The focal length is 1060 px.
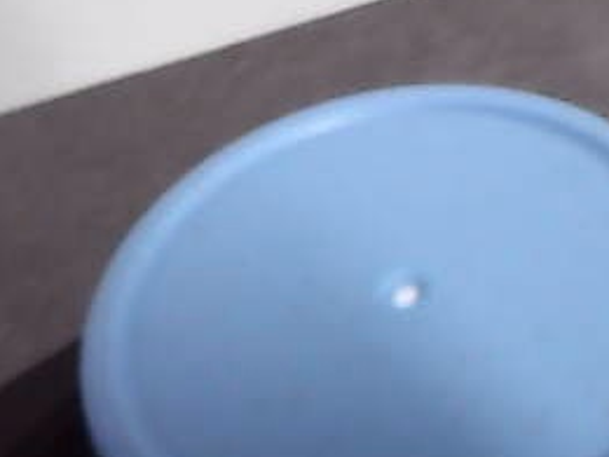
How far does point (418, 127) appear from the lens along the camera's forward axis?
0.106 meters

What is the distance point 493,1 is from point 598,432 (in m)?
0.832

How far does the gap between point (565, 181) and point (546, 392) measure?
0.074ft

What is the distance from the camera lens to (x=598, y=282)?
9.0 centimetres

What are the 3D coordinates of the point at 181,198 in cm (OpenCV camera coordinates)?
(-1.2, -0.3, 10.5)

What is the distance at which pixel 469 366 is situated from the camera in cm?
8.7

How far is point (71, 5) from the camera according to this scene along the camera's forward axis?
2.415 ft

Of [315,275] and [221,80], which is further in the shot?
[221,80]

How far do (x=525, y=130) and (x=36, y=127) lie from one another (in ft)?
2.251

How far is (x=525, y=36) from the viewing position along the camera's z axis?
837 millimetres

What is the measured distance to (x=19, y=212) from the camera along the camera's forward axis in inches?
27.36

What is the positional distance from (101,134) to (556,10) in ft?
1.259

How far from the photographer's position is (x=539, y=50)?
0.823 m

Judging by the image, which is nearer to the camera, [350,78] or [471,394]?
[471,394]

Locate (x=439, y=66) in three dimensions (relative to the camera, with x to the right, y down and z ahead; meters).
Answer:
(0.103, -0.124, 0.807)

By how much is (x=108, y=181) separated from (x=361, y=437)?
2.115ft

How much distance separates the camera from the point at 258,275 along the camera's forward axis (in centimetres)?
9.8

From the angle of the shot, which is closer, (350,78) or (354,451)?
(354,451)

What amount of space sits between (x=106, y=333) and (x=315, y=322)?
18 millimetres

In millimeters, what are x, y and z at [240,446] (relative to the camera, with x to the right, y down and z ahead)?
(-5, 17, 87)

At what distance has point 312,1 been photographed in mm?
845
